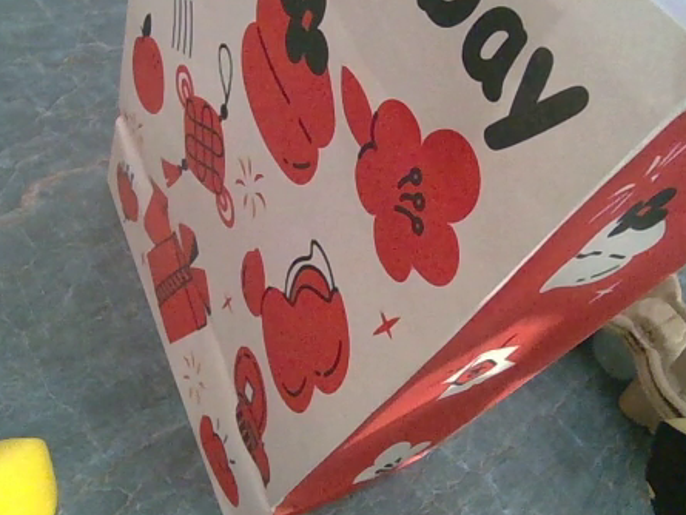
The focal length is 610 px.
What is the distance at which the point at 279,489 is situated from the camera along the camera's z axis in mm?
216

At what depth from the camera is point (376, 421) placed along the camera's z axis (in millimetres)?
175

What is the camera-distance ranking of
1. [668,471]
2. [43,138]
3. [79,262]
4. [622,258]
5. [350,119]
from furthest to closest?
1. [43,138]
2. [79,262]
3. [622,258]
4. [350,119]
5. [668,471]

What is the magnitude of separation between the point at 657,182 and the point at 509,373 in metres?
0.12

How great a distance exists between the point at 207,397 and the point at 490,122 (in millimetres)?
207

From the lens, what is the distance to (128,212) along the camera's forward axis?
0.32 m

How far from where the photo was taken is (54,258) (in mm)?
311

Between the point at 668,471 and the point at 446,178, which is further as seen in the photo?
the point at 446,178

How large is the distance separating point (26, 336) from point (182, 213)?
0.10m

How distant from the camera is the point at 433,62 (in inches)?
4.45

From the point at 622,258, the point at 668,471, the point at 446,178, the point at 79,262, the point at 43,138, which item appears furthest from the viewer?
the point at 43,138

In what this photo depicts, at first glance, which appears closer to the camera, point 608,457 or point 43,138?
point 43,138

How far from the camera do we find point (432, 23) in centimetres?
11.1

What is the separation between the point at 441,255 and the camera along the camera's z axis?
0.12 meters

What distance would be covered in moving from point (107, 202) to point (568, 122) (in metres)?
0.30

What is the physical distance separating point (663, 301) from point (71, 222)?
0.38 m

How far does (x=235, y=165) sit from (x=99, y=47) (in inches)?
10.48

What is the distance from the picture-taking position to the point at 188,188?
250mm

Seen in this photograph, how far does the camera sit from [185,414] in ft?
0.96

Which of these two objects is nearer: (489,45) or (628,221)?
(489,45)

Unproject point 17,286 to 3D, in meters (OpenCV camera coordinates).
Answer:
(-0.159, 0.014, 0.295)

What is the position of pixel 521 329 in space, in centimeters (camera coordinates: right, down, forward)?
(5.5, 2.2, 18.8)

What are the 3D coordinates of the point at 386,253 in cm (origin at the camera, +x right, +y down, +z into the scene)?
(1.0, -0.1, 13.9)
